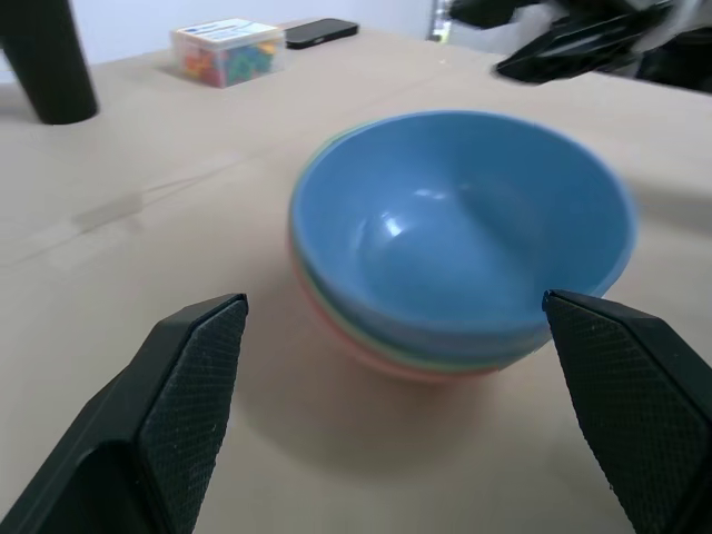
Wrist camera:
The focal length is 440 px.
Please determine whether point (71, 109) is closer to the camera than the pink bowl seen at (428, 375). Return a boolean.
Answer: false
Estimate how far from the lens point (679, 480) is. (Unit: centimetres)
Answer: about 6.1 centimetres
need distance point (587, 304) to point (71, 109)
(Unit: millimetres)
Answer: about 543 millimetres
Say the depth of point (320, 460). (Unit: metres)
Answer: about 0.186 metres
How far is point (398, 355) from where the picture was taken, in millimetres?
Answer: about 158 millimetres
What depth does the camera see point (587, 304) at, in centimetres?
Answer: about 8.8 centimetres
